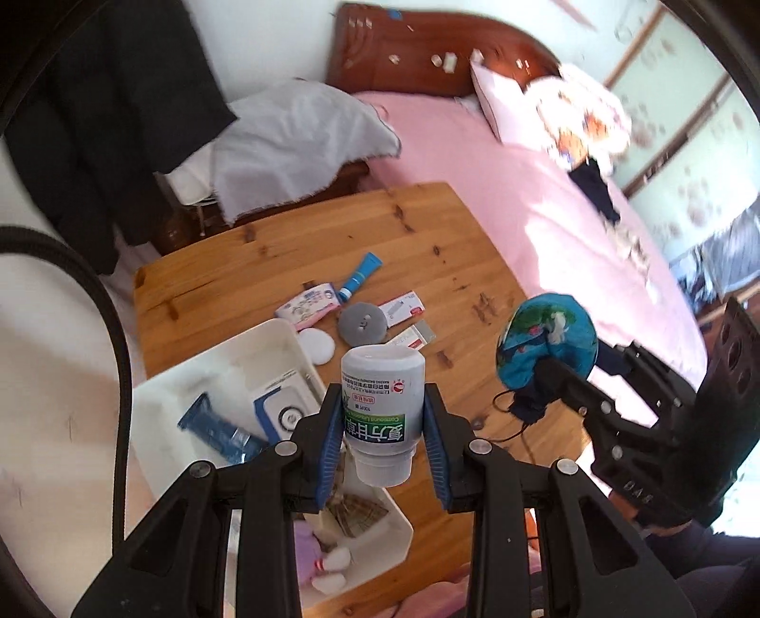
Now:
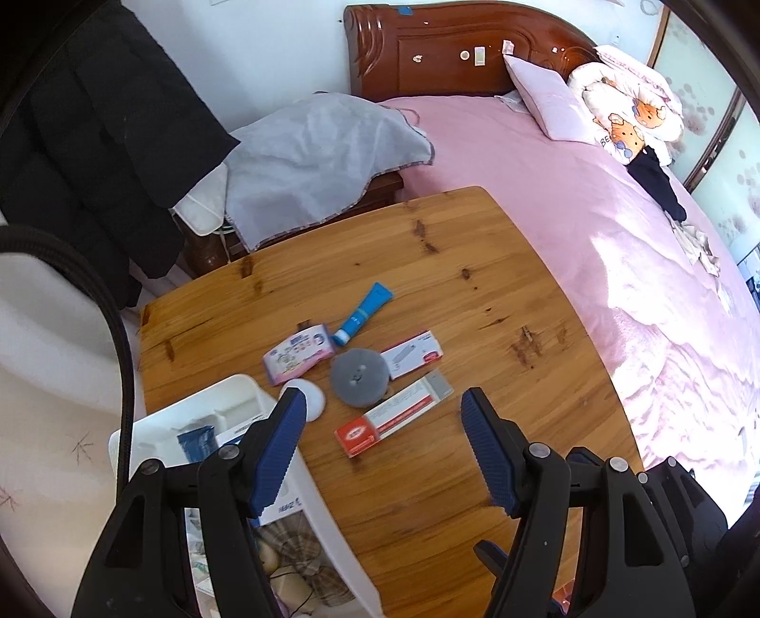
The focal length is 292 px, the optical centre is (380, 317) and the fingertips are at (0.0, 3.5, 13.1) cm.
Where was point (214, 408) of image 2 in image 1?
[229, 362]
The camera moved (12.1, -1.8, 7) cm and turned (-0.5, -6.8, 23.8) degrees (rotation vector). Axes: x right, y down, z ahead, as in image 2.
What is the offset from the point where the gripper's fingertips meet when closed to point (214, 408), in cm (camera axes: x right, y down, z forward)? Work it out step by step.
In image 1: (229, 362)
Lens distortion: too large to triangulate
Depth by eye ≈ 28.2 cm
Right of the camera ≈ -18.9 cm
Down from the camera ≈ 10.3 cm
Offset = (right, down, depth) - fingertips = (-18.9, 10.3, 28.2) - (0.0, 3.5, 13.1) = (-18.9, 6.8, 15.1) cm
Between the fingers? no
